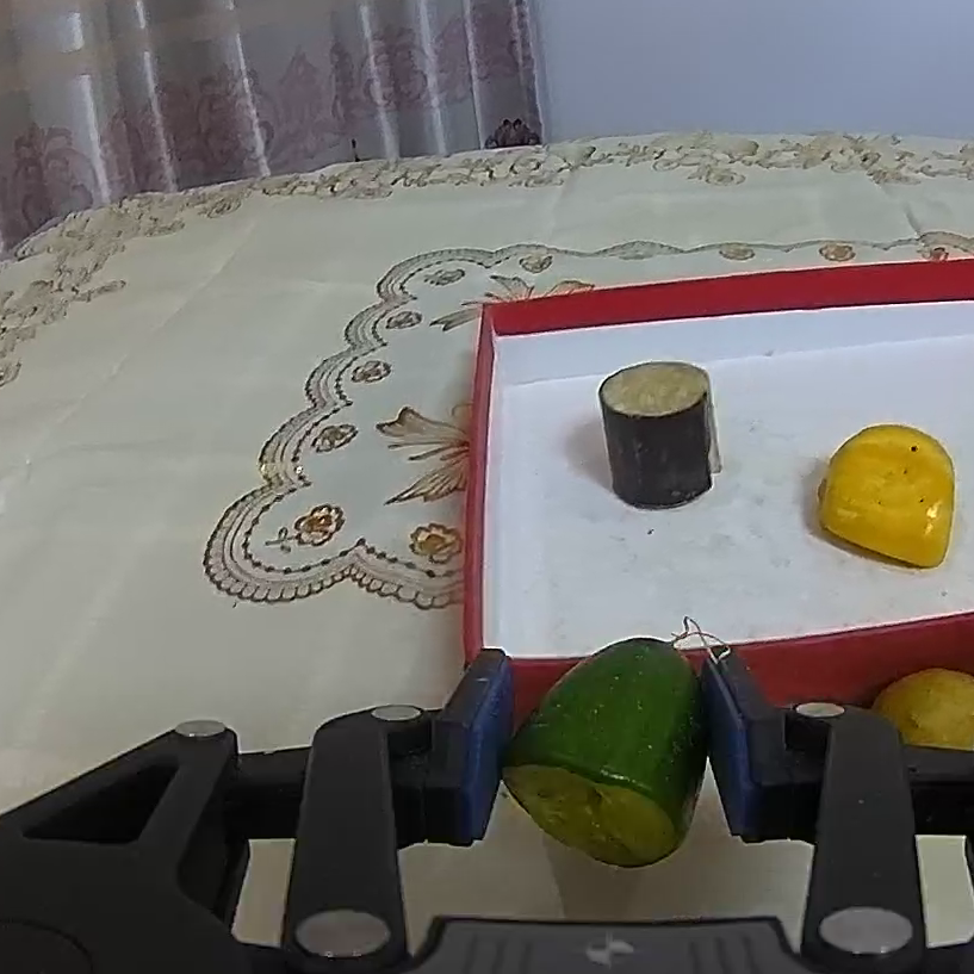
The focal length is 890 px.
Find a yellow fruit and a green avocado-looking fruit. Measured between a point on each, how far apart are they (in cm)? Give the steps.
Yellow fruit: at (935, 705), depth ≈ 17.7 cm
Green avocado-looking fruit: at (610, 758), depth ≈ 12.0 cm
Gap across the image ≈ 7.1 cm
Depth gap = 17.7 - 12.0 = 5.7 cm
Total distance = √(gap across the image² + depth gap²) = √(7.1² + 5.7²) = 9.1 cm
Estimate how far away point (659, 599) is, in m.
0.244
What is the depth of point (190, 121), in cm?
90.6
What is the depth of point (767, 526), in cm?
26.4
